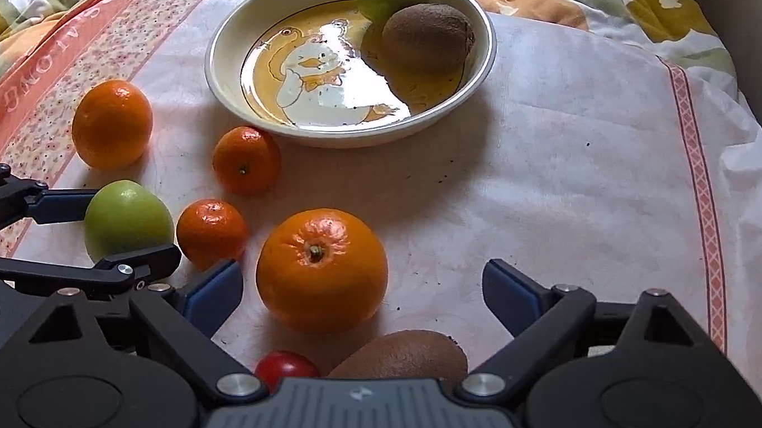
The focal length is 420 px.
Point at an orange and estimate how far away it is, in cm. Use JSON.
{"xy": [320, 264], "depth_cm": 16.5}
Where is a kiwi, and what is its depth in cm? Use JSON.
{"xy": [432, 37], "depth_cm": 25.4}
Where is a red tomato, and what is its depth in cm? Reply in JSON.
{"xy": [277, 365], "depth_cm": 16.0}
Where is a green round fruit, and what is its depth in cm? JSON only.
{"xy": [125, 219], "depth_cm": 18.6}
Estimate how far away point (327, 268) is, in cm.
16.4
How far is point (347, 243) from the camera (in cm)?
17.2
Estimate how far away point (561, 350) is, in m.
0.067
